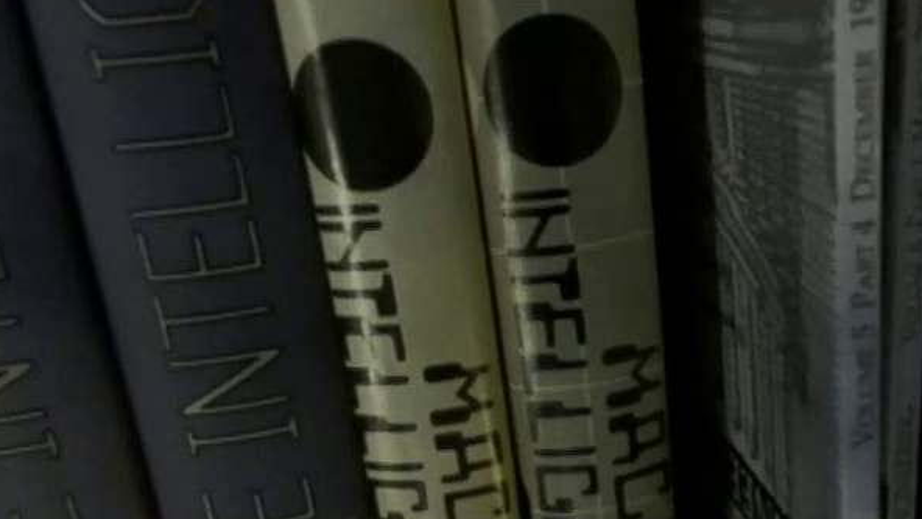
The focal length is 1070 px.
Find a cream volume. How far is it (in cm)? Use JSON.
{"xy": [575, 265], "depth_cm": 18.2}
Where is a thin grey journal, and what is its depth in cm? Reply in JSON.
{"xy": [914, 309], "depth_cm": 18.2}
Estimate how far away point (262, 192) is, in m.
0.172
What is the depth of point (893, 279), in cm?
18.0
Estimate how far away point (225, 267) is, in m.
0.175
